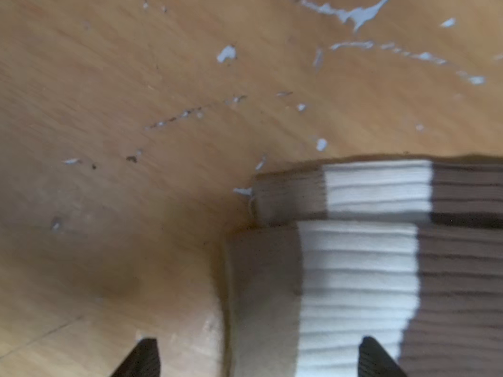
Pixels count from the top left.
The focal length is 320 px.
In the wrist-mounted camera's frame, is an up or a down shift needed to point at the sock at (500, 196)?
up
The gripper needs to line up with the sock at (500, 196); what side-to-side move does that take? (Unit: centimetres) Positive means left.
-11.0
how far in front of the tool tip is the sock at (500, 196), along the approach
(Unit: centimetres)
5.6
